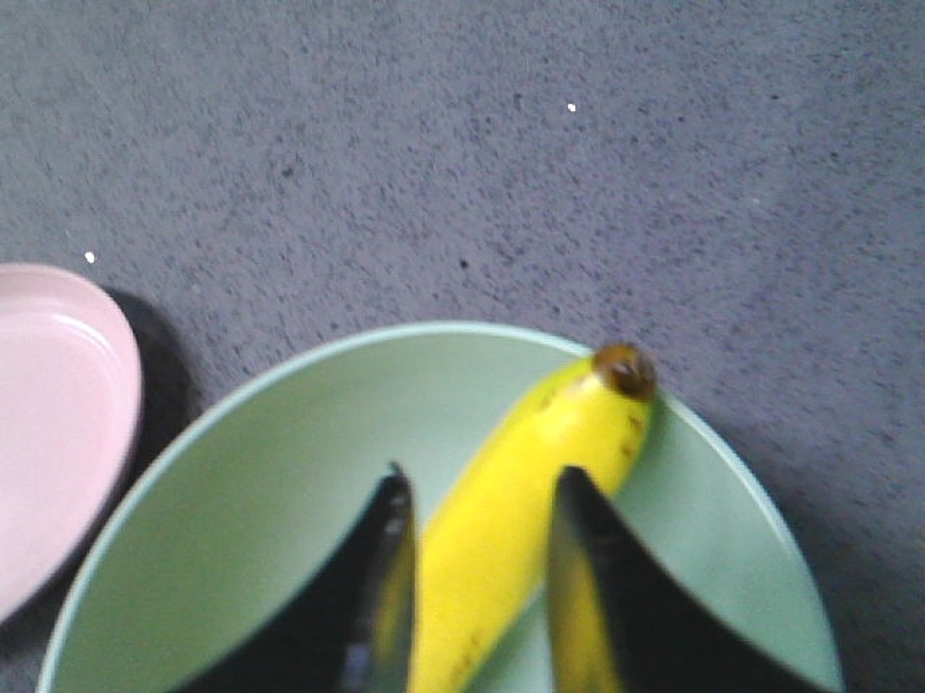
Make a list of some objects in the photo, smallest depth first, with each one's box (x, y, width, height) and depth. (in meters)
yellow banana: [409, 344, 246, 349]; 0.205 m
light green bowl: [38, 322, 805, 371]; 0.239 m
pink plate: [0, 264, 142, 358]; 0.346 m

